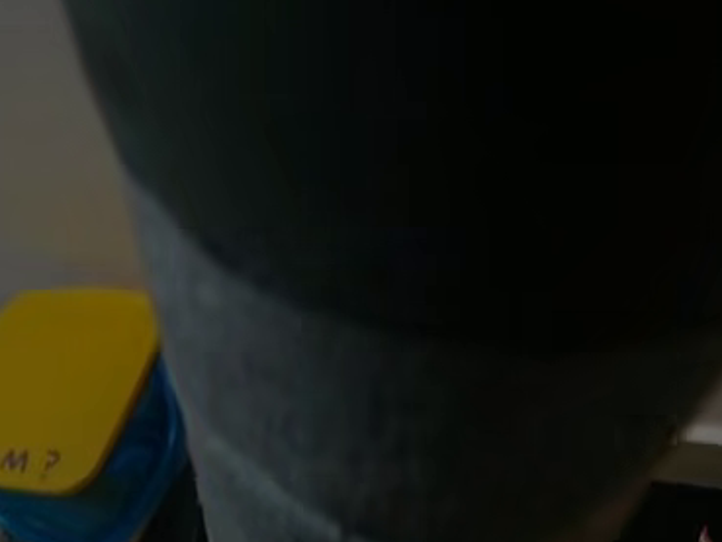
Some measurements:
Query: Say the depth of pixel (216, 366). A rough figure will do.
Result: 51 mm
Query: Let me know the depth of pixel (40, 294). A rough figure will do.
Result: 826 mm
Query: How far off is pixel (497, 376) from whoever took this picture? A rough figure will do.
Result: 43 mm
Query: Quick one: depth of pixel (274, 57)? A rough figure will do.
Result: 38 mm
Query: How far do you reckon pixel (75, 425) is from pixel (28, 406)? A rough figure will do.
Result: 67 mm
